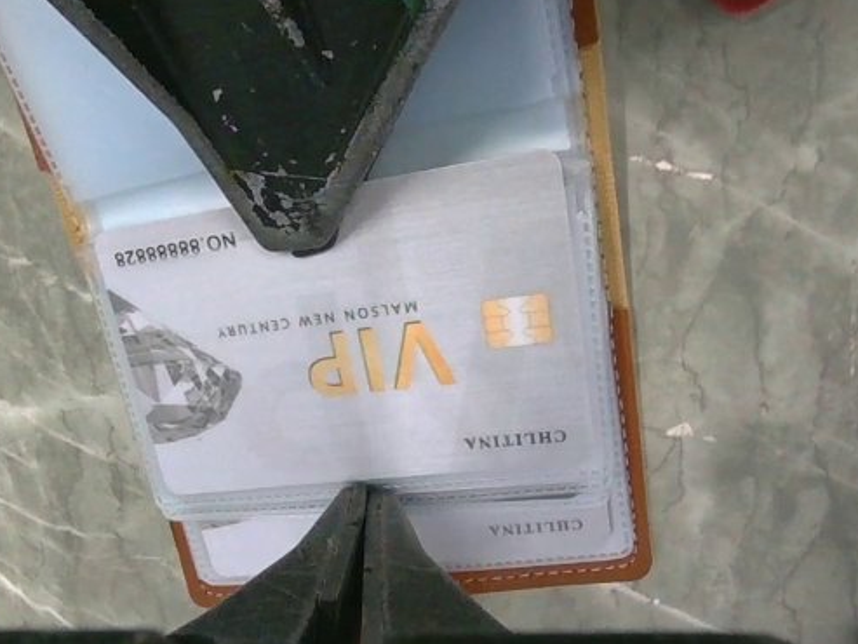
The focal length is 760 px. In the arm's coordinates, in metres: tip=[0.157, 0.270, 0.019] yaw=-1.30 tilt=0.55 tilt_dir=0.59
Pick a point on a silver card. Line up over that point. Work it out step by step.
Silver card: at (376, 369)
Going straight down, the gripper lands at: (381, 476)
Error right in the image ~ 0.003 m
Error up in the image ~ 0.028 m
Image right, in the arm's axes = (cos(yaw), sin(yaw)) = (cos(-1.30), sin(-1.30)) = (0.267, -0.964)
Image up, in the arm's axes = (-sin(yaw), cos(yaw)) = (0.964, 0.267)
Move = error right * image right + error up * image up = 0.003 * (0.267, -0.964) + 0.028 * (0.964, 0.267) = (0.028, 0.005) m
New position = tip + move = (0.157, 0.270) + (0.028, 0.005) = (0.185, 0.275) m
Length of the move = sqrt(0.028**2 + 0.005**2) = 0.028 m
Lined up already (within 0.02 m)? 0.028 >= 0.02, so no
